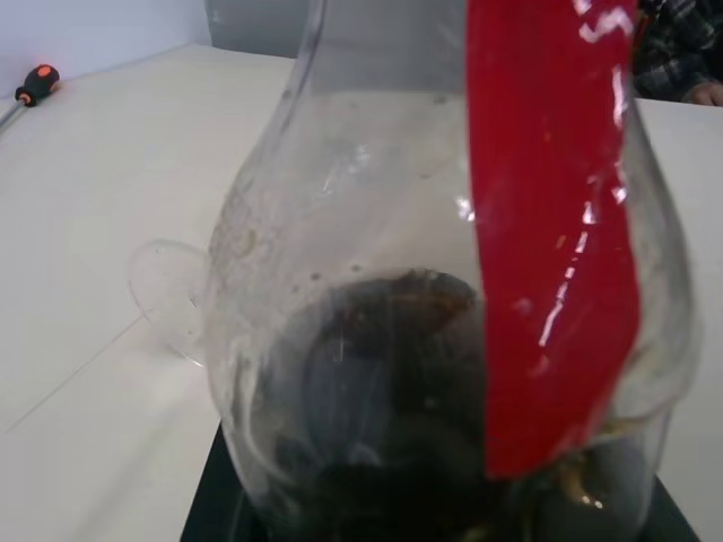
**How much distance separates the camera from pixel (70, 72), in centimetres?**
55.8 cm

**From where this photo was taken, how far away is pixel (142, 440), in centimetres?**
17.0 cm

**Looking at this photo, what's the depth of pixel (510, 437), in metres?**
0.073 m

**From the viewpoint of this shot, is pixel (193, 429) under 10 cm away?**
No

